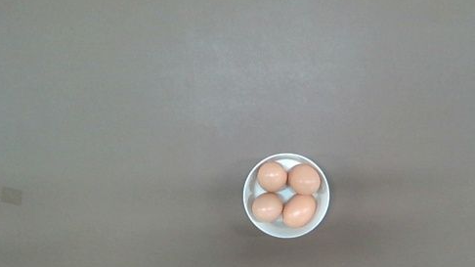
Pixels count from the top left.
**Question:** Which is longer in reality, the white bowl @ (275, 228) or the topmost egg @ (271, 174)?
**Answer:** The white bowl

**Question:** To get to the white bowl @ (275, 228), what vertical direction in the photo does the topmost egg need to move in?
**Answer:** Down

